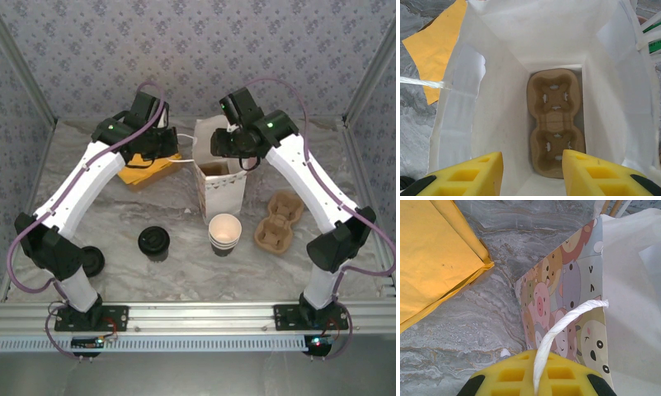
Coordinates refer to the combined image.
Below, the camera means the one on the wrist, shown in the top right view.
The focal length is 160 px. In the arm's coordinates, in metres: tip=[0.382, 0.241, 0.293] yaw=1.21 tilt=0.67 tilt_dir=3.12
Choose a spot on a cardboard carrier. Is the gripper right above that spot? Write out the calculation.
Cardboard carrier: pixel (555, 126)
Where the gripper would land: (563, 136)
Gap right in the picture ≈ -0.016 m
Gap up in the picture ≈ 0.019 m
Picture right, in the arm's axes = (cos(yaw), sin(yaw)) = (cos(1.21), sin(1.21)) = (0.353, 0.936)
Picture up, in the arm's axes = (-sin(yaw), cos(yaw)) = (-0.936, 0.353)
Move = gap right × picture right + gap up × picture up = -0.016 × (0.353, 0.936) + 0.019 × (-0.936, 0.353) = (-0.023, -0.008) m
Target = tip + move = (0.382, 0.241) + (-0.023, -0.008) = (0.359, 0.233) m
Length of the move = √((-0.023)² + (-0.008)²) = 0.024 m
Lined up (within 0.02 m)? 0.024 ≥ 0.02, so no
